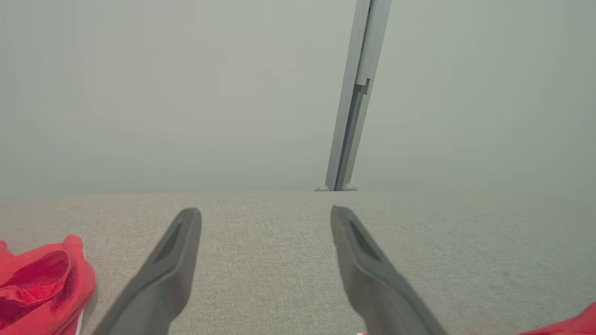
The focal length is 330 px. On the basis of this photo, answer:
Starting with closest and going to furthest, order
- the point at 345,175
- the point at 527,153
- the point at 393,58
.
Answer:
the point at 393,58, the point at 345,175, the point at 527,153

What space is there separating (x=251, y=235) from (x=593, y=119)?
41.14 inches

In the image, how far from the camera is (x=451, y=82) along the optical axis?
2.612ft

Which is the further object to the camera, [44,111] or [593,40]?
[593,40]

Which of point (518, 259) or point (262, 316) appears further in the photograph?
point (518, 259)

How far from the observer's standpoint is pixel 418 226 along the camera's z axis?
0.419m

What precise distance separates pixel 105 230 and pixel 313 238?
0.228 metres

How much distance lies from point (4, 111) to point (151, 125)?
10.31 inches

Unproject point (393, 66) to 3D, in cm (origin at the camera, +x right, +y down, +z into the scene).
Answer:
(20.6, -22.0, 75.1)

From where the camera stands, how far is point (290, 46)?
2.197 feet

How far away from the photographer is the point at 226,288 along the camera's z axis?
273mm

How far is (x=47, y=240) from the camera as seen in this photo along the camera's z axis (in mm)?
309

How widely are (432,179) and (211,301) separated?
77.0 centimetres

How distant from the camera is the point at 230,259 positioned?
0.308 m

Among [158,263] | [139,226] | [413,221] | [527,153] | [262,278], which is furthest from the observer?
[527,153]

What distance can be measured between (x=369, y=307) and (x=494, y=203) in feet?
1.787

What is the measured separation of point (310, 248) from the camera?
0.341 m

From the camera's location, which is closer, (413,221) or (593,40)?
(413,221)

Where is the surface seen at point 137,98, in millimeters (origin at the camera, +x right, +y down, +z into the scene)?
(-311, -134, 621)

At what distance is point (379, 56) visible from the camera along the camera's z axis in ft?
2.414

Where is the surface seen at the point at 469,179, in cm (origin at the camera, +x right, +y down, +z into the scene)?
(46.3, 3.3, 92.0)

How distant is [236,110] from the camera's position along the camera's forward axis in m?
0.687

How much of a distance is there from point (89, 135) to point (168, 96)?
176mm
